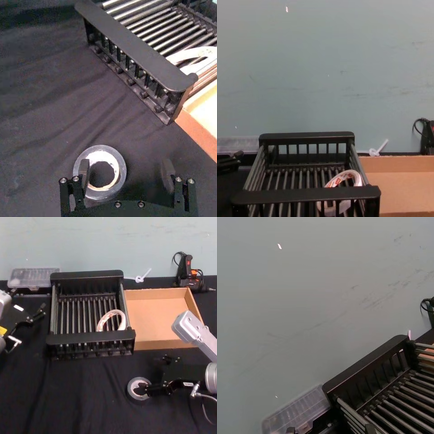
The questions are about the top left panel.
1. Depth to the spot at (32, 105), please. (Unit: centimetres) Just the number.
28.5
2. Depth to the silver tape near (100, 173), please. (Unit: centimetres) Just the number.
21.9
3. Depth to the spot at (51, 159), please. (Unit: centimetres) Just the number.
23.4
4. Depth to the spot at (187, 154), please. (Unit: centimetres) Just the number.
22.2
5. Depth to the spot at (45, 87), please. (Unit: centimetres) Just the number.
30.5
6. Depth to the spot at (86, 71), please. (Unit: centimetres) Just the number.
31.8
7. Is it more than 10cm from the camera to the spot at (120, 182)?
Yep
